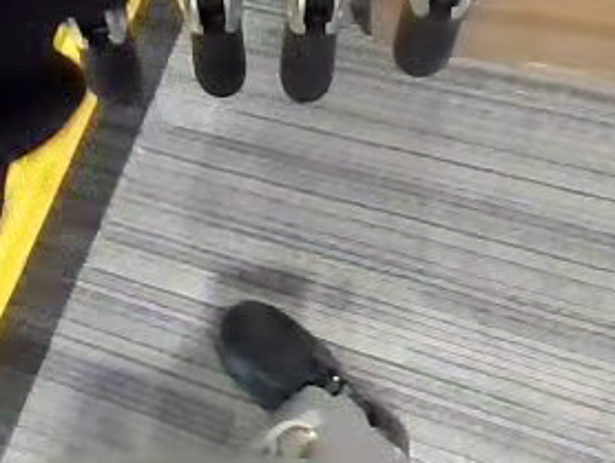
(1) Can you tell me which is farther away, point (390, 364) or point (74, 1)?
A: point (390, 364) B: point (74, 1)
Solution: A: point (390, 364)
(2) what is distance between point (501, 413) and point (554, 357)
A: 0.12 m B: 0.06 m
Solution: B: 0.06 m
(3) Looking at this photo, what's the depth of point (501, 413)?
A: 0.15 m B: 0.08 m C: 0.59 m D: 0.30 m
Solution: C: 0.59 m
(4) For this image, determine the depth of point (558, 328).
A: 0.61 m B: 1.35 m C: 2.01 m D: 0.91 m
Solution: A: 0.61 m
(5) please estimate depth for point (554, 357)
A: 1.25 m B: 0.60 m
Solution: B: 0.60 m
(6) From where this photo was taken, how far away is point (184, 399)?
A: 1.45 m B: 0.92 m C: 0.38 m D: 0.59 m
Solution: D: 0.59 m
(7) Any idea how far point (390, 364) is from point (558, 328)?
A: 0.08 m B: 0.14 m
Solution: B: 0.14 m
(8) Guess how far point (445, 184) is from the lens.
A: 0.64 m B: 2.80 m C: 1.34 m
Solution: A: 0.64 m
